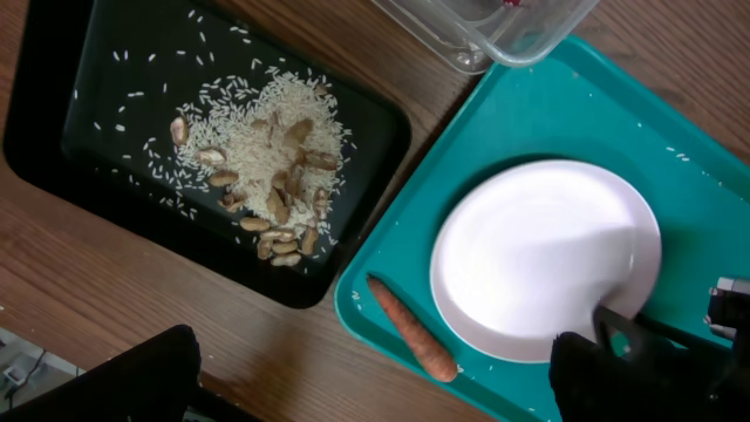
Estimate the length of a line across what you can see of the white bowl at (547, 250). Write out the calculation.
Physical span ≈ 18.9 cm
Edge pixels: (439, 310), (647, 206)
Span in pixels = √((647 − 439)² + (310 − 206)²) = 233 px
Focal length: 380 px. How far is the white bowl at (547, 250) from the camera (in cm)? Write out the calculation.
Depth = focal length × physical span ÷ span in pixels = 380 × 18.9 ÷ 233 = 30.8 cm
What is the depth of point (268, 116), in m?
0.300
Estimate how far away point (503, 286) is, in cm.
34.0
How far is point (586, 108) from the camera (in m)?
0.291
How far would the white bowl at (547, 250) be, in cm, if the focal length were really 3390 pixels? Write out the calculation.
Depth = focal length × physical span ÷ span in pixels = 3390 × 18.9 ÷ 233 = 275.0 cm
